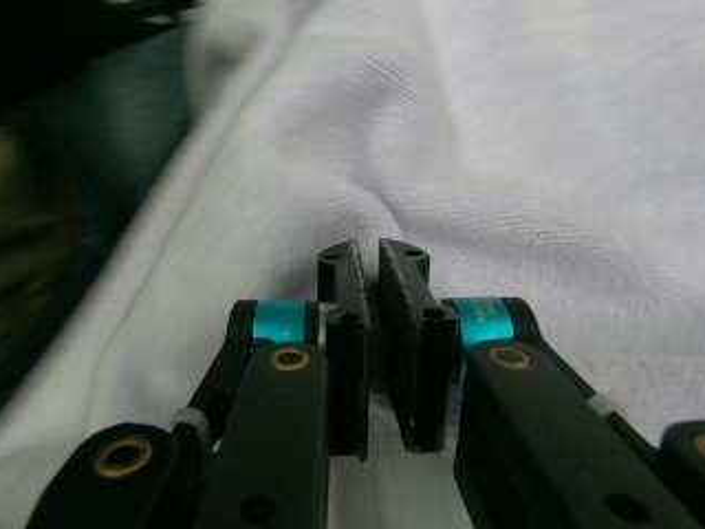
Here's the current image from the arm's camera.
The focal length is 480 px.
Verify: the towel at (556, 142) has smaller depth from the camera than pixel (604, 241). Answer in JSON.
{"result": false}

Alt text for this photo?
A black robot gripper with teal accents hovers over rumpled white fabric.

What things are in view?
White cloth, black and teal gripper, dark blurry background

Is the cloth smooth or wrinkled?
The cloth is wrinkled, with soft folds across it.

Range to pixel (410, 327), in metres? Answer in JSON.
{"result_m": 0.084}

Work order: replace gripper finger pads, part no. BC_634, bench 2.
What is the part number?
The part number is BC_634.

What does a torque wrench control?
How tightly a fastener is turned

